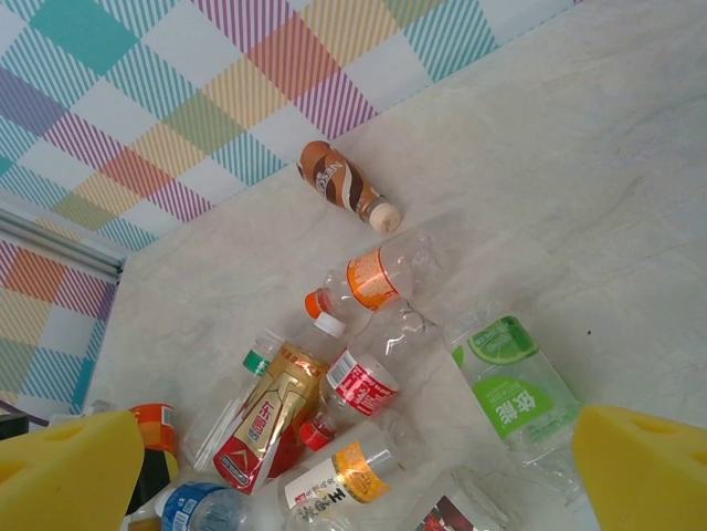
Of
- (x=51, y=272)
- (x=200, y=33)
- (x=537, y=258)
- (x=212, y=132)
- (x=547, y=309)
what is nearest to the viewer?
(x=547, y=309)

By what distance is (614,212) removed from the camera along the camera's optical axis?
14.01 inches

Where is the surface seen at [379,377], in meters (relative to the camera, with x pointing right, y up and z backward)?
(0.026, -0.093, -0.367)

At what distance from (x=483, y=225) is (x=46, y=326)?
823mm

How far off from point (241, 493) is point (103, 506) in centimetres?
38.7

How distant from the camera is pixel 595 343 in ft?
1.063

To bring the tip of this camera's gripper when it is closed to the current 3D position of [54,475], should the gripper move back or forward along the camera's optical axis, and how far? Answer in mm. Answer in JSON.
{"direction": "back", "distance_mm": 25}

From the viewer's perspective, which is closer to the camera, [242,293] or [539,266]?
[539,266]

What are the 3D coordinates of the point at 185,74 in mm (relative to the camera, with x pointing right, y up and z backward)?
(-212, 250, -560)

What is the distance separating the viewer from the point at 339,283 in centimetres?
43.1

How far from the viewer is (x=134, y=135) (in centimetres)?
64.6

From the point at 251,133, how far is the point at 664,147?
1.664 feet

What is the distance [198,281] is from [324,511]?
0.449 meters

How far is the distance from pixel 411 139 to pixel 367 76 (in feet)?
0.354

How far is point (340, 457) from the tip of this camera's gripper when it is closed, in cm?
27.7

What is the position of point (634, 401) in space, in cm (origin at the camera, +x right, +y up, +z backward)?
(19.7, -9.2, -29.5)

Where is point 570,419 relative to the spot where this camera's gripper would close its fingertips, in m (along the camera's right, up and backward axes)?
(0.137, -0.060, -0.175)

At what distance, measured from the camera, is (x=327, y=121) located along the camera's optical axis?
62.4 centimetres

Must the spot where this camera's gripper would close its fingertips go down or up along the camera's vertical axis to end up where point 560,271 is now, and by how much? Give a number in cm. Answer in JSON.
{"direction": "up", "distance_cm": 3.1}

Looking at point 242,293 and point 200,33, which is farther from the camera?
point 242,293

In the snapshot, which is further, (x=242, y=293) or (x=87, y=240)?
(x=87, y=240)

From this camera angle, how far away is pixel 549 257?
0.373m

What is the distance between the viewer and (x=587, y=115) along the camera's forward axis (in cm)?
40.7

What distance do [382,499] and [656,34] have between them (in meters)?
0.489

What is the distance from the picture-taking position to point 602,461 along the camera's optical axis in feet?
0.274

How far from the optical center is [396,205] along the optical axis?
0.506 m

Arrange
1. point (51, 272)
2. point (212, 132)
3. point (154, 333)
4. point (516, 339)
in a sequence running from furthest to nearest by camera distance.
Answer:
point (51, 272)
point (154, 333)
point (212, 132)
point (516, 339)
